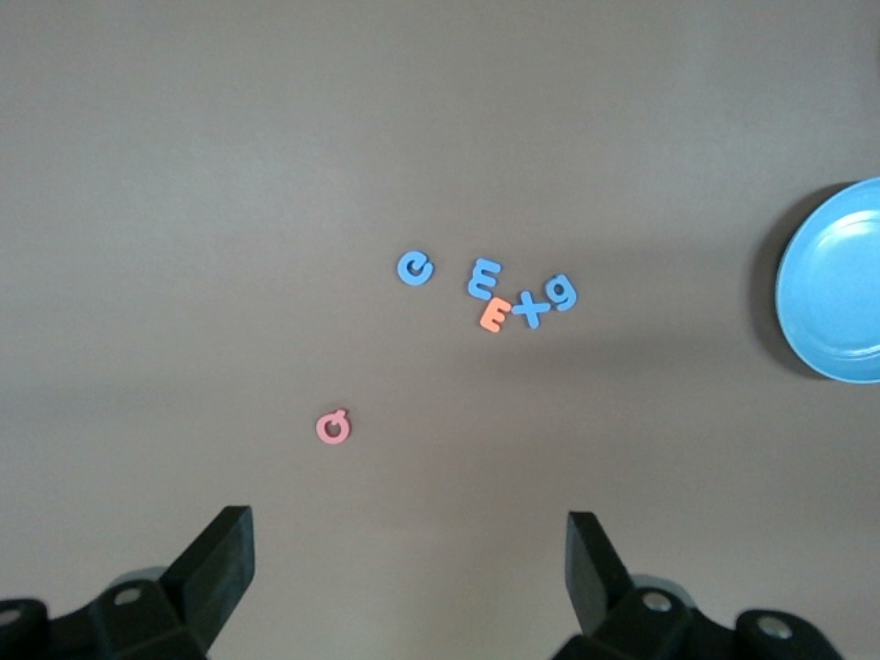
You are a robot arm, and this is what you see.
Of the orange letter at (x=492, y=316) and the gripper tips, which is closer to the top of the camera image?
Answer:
the orange letter at (x=492, y=316)
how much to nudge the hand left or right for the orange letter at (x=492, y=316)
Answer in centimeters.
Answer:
right: 5.7
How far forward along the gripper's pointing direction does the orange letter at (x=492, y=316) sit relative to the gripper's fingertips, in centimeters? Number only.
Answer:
36.3
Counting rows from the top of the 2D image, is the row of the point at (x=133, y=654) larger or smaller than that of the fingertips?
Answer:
larger
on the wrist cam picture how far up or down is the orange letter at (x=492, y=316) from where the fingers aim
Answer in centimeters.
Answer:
up: 4.9
